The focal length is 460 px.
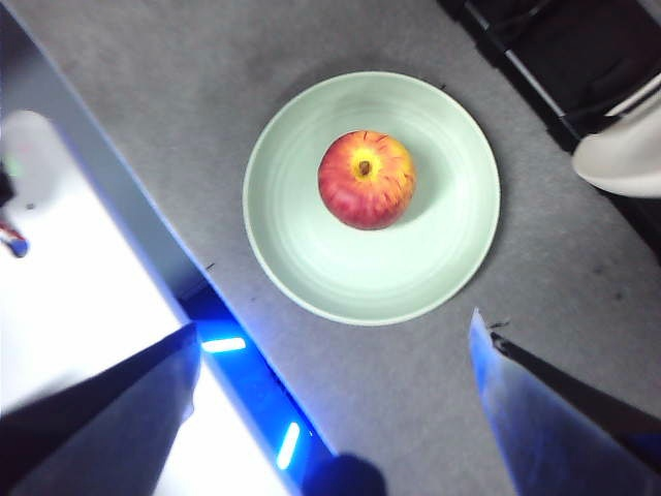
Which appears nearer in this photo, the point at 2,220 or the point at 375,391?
the point at 375,391

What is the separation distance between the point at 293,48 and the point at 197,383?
36.4cm

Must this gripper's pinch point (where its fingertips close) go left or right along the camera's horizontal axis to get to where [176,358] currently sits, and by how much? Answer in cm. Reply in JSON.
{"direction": "left", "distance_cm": 3.2}

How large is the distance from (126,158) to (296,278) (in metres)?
0.187

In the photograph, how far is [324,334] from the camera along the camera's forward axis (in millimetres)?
386

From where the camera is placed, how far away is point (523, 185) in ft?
1.236

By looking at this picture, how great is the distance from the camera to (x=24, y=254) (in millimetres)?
406

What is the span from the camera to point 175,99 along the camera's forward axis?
16.13 inches

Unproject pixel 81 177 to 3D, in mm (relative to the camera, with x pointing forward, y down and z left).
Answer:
(412, -61, 226)

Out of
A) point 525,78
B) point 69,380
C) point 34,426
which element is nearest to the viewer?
point 34,426

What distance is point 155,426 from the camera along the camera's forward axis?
8.3 cm

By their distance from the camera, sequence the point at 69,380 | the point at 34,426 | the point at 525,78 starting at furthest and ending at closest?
the point at 69,380, the point at 525,78, the point at 34,426

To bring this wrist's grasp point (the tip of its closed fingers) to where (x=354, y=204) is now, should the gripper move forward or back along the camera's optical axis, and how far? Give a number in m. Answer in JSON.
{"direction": "forward", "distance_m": 0.183}

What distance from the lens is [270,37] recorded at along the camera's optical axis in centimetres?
40.4

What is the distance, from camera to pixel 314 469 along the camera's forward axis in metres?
0.379

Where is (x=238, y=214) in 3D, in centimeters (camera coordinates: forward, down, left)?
(39.8, -2.7, 8.6)

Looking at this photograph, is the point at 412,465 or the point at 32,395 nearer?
the point at 412,465

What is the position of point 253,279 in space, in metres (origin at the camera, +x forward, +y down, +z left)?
(0.394, 0.028, 0.072)

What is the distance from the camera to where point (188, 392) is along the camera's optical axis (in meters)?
0.096

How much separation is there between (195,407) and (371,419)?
12.02 inches

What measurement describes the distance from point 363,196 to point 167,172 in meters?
0.191

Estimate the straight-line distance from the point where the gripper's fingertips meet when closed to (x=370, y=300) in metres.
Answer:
0.242

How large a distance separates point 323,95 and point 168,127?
0.466ft

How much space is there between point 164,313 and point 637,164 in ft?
1.179

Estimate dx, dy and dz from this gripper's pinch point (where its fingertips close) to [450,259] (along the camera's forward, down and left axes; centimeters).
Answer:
(23.4, -1.5, -8.9)

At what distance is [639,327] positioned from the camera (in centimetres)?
36.1

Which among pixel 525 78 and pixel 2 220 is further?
pixel 2 220
